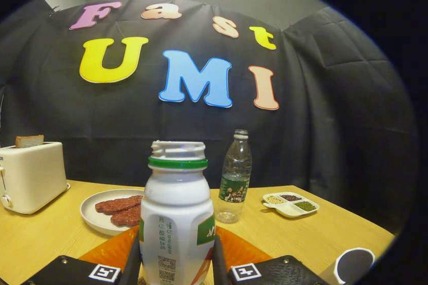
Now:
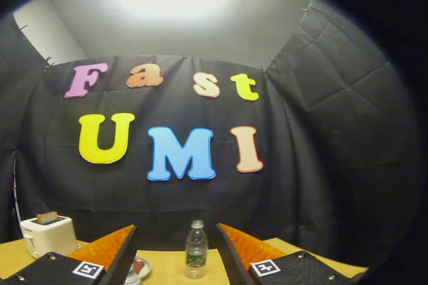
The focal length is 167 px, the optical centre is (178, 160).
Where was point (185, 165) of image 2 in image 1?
[202, 90]
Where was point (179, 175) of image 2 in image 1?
[194, 98]
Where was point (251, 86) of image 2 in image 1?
[269, 38]
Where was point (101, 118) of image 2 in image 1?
[110, 41]
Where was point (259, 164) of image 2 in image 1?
[276, 105]
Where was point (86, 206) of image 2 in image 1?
[81, 133]
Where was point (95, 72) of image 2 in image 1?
[107, 8]
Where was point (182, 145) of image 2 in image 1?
[199, 70]
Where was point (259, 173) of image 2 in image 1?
[275, 113]
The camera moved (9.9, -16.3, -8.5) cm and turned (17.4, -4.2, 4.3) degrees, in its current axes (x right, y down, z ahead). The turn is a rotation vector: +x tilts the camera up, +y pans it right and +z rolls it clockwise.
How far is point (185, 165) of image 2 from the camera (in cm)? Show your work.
Match in image 1: (202, 90)
Lens distortion: too large to triangulate
Depth ≈ 81.3 cm
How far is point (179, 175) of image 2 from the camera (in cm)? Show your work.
Match in image 1: (194, 98)
Lens distortion: too large to triangulate
Depth ≈ 79.8 cm
